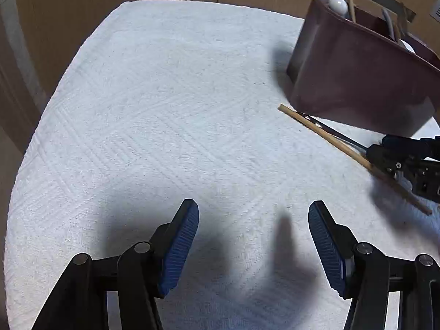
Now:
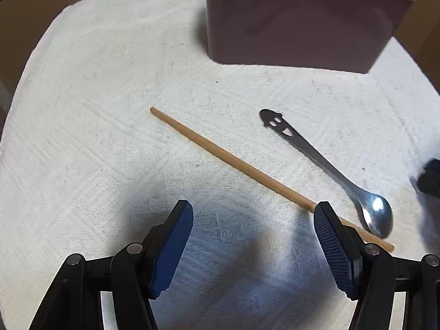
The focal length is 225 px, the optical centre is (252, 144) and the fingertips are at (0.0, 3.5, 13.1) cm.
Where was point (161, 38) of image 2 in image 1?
[241, 71]
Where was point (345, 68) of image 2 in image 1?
[392, 134]
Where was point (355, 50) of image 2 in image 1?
[404, 122]
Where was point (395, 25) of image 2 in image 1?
[436, 109]
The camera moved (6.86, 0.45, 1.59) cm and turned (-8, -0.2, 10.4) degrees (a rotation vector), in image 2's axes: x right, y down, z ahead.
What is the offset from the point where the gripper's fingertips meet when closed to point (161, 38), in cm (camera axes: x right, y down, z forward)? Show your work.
Match in image 1: (241, 71)
Lens distortion: too large to triangulate
Estimated depth ≈ 20.6 cm
Right of the camera ≈ -9.6 cm
Down from the camera ≈ -11.2 cm
From the fingertips = (right, down, depth) − fingertips = (-9.6, -11.2, 20.6) − (0.0, 3.5, 13.1) = (-9.6, -14.7, 7.5) cm
Between the fingers? no
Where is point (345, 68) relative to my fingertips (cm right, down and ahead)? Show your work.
Match in image 1: (392, 134)
Lens distortion: too large to triangulate
Estimated depth ≈ 21.1 cm
Right of the camera ≈ 9.7 cm
Down from the camera ≈ -7.9 cm
From the fingertips = (right, down, depth) − fingertips = (9.7, -7.9, 21.1) − (0.0, 3.5, 13.1) = (9.7, -11.4, 8.0) cm
Between the fingers? no
